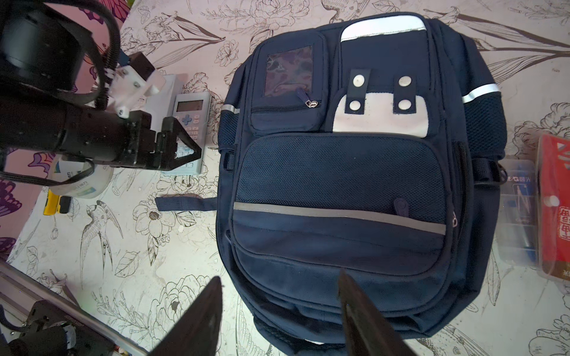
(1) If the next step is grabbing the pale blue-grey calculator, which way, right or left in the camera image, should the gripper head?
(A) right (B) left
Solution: (B) left
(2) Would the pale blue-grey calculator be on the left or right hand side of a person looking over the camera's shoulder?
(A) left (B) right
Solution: (A) left
